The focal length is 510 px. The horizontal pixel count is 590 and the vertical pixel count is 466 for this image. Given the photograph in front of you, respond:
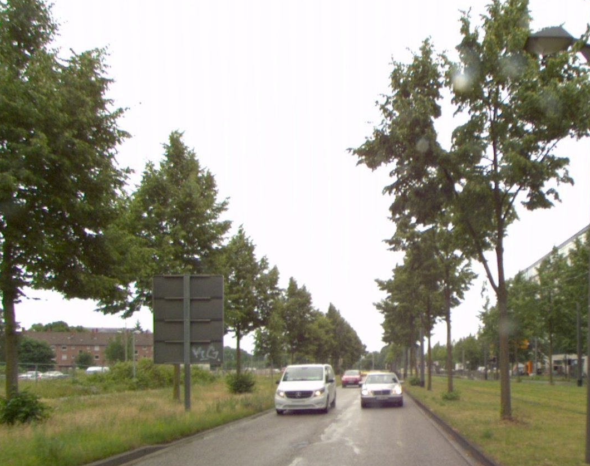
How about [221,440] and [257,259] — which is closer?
[221,440]

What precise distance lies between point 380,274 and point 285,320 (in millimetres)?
20319

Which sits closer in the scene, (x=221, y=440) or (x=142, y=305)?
(x=221, y=440)

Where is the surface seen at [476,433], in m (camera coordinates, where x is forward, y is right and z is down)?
(9.66, 3.81, 4.09)

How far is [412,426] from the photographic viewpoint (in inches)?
502

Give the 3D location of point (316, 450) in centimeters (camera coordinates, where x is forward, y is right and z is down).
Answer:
(989, 41, 440)

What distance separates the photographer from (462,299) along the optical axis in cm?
2961

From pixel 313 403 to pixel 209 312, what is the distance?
4.72 metres

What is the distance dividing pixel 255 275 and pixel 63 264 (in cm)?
1823

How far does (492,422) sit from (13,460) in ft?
31.4

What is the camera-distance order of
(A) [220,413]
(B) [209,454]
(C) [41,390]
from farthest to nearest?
(C) [41,390], (A) [220,413], (B) [209,454]

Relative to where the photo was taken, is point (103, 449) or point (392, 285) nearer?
point (103, 449)

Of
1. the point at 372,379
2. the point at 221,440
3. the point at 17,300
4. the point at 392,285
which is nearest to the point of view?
the point at 221,440

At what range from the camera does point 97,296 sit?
46.8 feet

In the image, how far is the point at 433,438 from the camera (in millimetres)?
10409

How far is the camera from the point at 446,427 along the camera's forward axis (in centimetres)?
1144

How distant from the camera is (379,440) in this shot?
10502mm

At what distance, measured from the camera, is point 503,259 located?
12034 millimetres

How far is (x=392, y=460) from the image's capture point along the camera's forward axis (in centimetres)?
836

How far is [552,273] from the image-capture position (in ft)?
127

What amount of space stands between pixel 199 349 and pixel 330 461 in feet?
32.4

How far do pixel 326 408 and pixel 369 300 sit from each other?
22.9 meters

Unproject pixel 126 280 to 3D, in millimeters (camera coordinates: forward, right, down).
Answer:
(15587, -4671, 1460)
